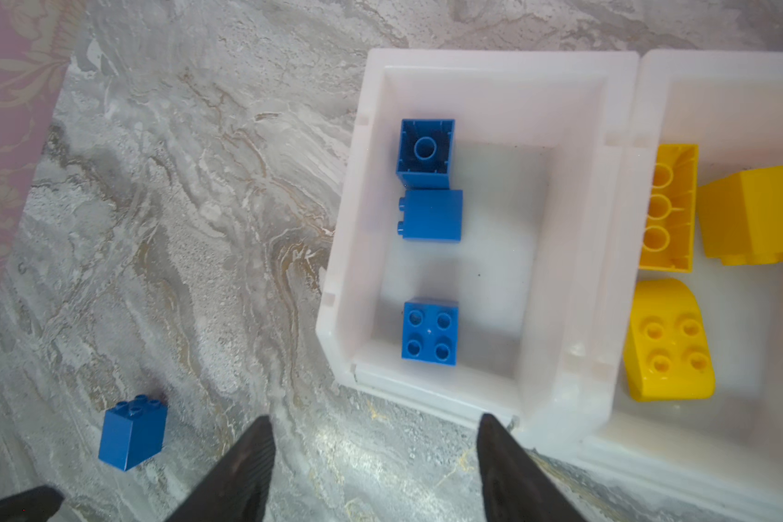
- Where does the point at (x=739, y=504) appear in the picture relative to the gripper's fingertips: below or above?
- below
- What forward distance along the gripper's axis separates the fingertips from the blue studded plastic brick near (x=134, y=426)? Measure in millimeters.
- ~107 mm
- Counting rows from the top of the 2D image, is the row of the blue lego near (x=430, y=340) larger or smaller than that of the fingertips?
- smaller
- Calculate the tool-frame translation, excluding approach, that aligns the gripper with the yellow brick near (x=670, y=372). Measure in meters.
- right 0.159 m, down 0.038 m
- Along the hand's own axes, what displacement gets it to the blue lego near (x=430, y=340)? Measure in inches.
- right 1.4 in, down 1.4 in, forward 3.1 in
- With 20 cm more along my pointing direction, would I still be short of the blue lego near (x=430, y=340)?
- no
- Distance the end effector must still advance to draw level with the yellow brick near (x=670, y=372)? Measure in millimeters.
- ~57 mm
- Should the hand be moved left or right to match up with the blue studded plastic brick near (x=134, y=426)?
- left
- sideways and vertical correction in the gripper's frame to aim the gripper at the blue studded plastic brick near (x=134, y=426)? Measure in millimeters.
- left 192 mm, down 143 mm
